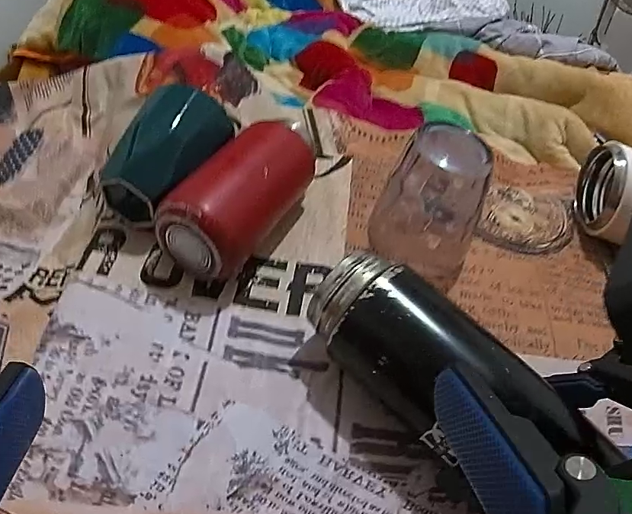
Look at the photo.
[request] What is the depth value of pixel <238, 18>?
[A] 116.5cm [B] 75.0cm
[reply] B
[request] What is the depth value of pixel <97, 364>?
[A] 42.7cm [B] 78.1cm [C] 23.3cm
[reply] C
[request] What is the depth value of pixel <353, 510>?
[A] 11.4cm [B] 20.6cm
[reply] B
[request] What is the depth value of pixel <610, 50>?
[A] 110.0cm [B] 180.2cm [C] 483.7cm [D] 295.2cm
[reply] B
